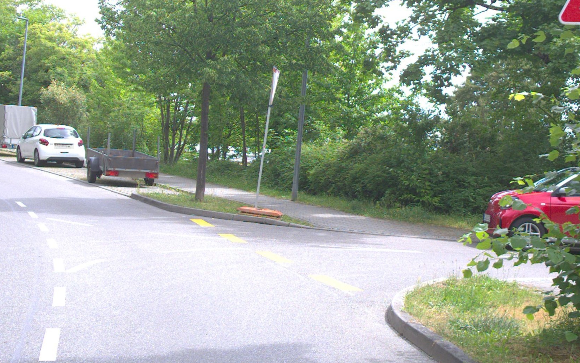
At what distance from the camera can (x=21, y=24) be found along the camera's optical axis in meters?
62.0

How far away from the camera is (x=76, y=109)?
54.6m

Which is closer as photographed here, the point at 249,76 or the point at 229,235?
the point at 229,235

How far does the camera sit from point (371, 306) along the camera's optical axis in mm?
11884

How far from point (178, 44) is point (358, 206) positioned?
539cm

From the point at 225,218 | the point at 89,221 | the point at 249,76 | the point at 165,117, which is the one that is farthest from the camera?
the point at 165,117

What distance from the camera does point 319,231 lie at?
72.8ft

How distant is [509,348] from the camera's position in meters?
8.91

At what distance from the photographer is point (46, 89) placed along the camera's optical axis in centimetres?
5879

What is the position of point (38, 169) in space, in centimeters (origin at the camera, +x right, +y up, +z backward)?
(-841, 40, -4009)

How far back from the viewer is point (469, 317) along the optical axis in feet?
35.2

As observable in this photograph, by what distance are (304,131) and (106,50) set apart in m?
21.4

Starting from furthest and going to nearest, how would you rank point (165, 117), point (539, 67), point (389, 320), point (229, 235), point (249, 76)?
1. point (165, 117)
2. point (539, 67)
3. point (249, 76)
4. point (229, 235)
5. point (389, 320)

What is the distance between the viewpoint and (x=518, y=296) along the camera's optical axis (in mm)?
12213

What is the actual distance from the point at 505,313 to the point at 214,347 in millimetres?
3158

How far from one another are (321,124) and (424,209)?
10.7m

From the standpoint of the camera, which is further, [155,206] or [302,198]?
[302,198]

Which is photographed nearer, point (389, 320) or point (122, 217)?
point (389, 320)

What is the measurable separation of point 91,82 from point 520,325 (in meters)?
53.0

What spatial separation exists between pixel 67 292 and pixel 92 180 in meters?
23.0

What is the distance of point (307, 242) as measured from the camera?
19687 mm

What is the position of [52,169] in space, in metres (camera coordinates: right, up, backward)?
(-7.91, 0.40, -39.94)

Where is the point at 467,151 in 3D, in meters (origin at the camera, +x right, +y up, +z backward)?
(4.19, 0.70, -28.53)
